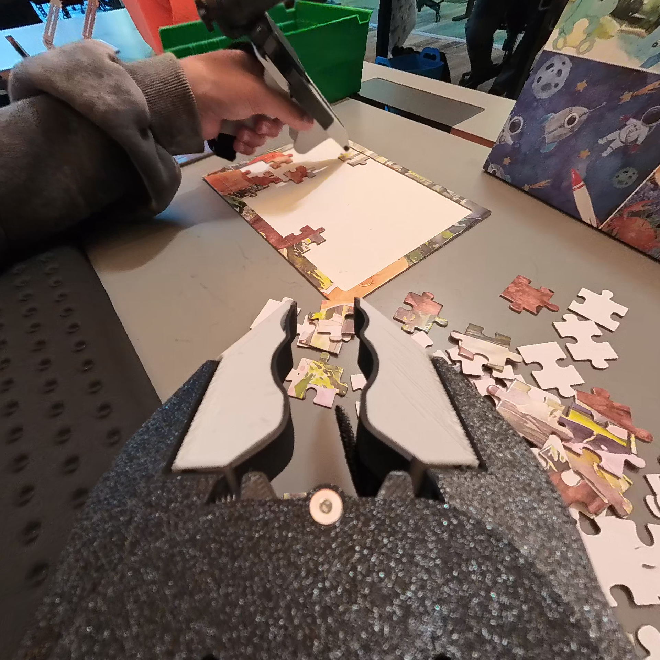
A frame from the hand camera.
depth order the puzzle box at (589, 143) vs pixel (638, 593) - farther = the puzzle box at (589, 143)
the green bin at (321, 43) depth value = 42 centimeters
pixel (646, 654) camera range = 12 centimeters
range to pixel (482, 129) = 42 centimeters
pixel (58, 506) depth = 15 centimeters
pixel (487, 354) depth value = 20 centimeters
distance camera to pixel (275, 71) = 27 centimeters
